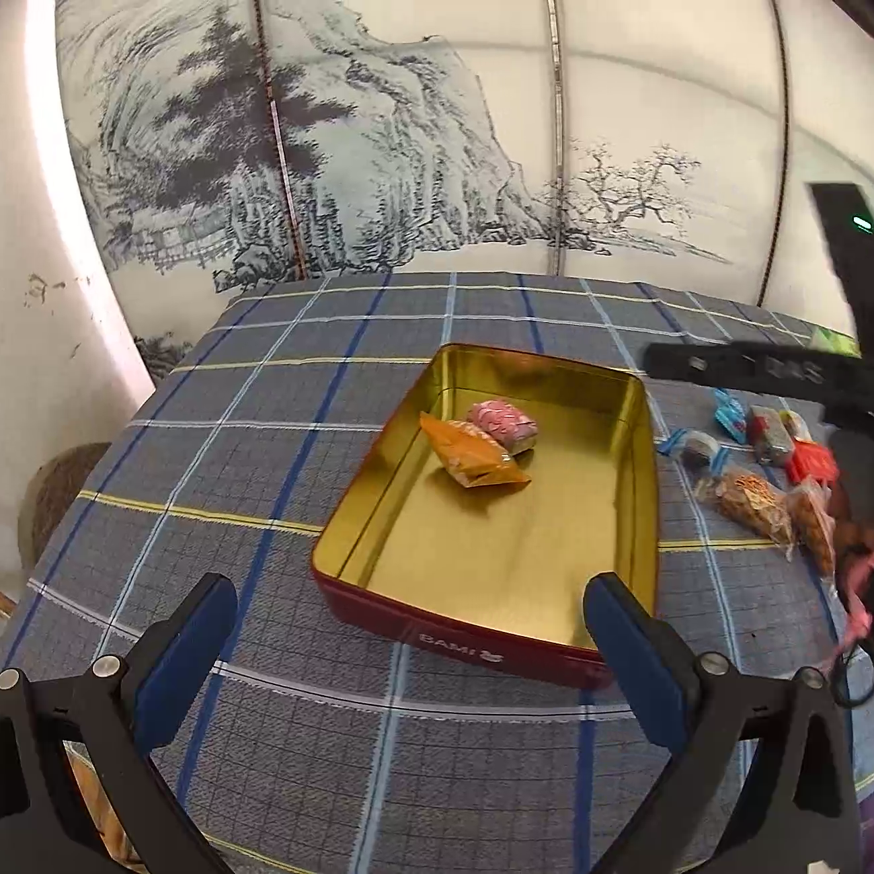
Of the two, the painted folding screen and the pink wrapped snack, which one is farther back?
the painted folding screen
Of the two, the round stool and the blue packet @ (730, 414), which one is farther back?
the round stool
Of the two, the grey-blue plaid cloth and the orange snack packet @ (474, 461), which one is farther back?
the grey-blue plaid cloth
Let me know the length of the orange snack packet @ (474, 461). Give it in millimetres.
72 millimetres
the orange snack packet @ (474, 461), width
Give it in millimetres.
39 millimetres
